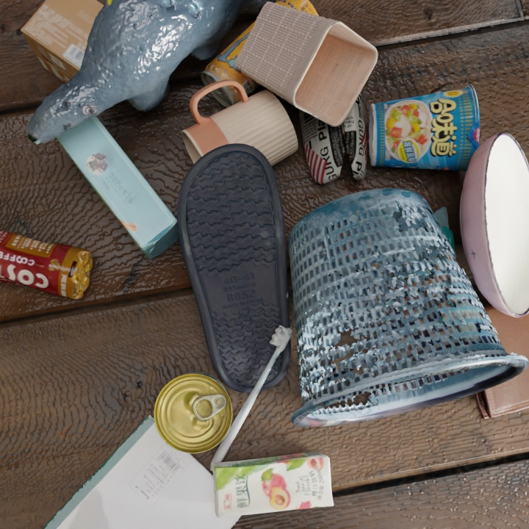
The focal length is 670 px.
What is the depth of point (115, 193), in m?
0.726
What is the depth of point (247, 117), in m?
0.708
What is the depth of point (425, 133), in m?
0.706
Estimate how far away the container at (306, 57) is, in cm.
71.3
